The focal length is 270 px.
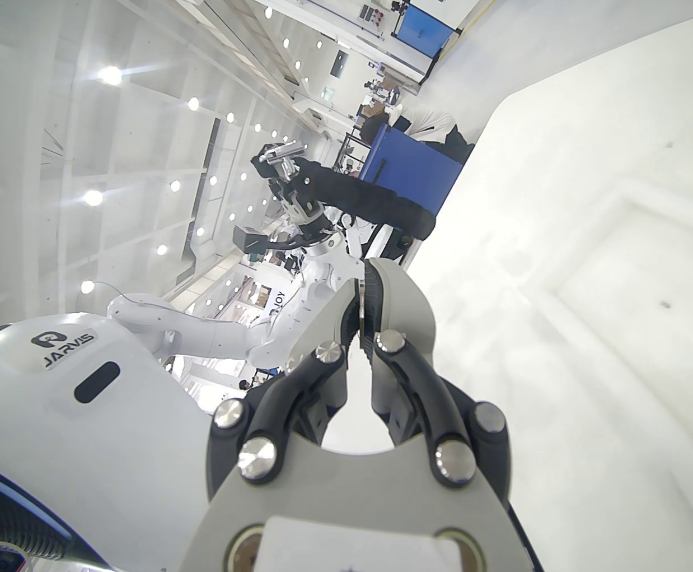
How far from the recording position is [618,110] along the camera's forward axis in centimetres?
32.7

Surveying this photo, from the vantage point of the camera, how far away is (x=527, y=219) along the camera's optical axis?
42.2cm

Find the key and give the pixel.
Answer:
(361,311)

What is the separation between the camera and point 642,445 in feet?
0.64

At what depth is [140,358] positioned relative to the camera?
40.4 centimetres

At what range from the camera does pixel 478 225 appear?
1.806 ft

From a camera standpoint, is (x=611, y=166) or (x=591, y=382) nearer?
(x=591, y=382)

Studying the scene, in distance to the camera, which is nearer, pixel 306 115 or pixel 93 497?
pixel 93 497

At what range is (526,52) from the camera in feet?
6.20

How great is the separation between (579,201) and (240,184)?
7506 mm

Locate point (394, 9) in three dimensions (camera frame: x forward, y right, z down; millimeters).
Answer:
(4063, 789, -4504)

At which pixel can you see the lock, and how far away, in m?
(280, 155), 0.361 m

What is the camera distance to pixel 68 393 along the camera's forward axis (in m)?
0.31

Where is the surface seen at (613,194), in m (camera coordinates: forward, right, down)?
(0.259, 0.275, -0.094)

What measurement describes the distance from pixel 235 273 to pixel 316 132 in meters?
4.17

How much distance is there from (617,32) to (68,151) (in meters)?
5.53

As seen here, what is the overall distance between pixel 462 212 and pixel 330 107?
713.9 centimetres

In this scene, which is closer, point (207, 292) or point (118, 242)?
point (118, 242)

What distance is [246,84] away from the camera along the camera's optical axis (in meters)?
5.96
